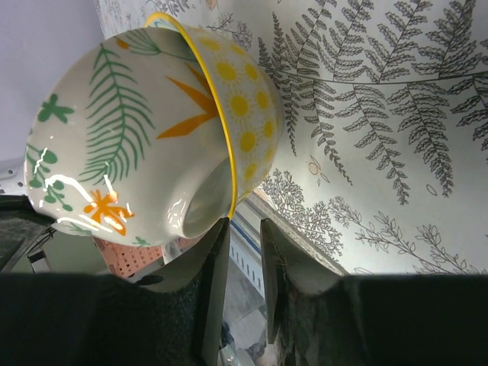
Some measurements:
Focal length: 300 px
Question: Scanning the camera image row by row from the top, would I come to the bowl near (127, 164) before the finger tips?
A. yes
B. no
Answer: A

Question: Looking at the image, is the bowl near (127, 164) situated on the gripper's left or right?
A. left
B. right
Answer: A

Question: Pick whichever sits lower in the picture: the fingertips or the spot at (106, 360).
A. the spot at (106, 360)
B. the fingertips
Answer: A

